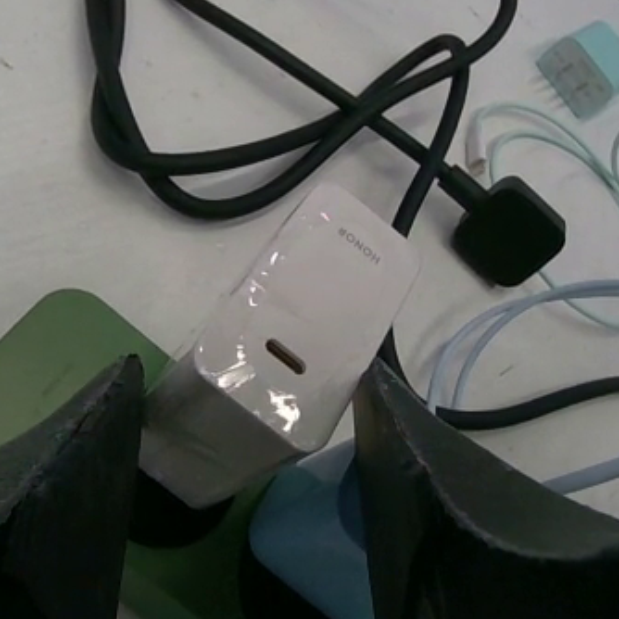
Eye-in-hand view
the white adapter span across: 3 cm.
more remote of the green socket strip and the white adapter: The green socket strip.
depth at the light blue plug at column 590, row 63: 38 cm.
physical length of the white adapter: 7 cm.
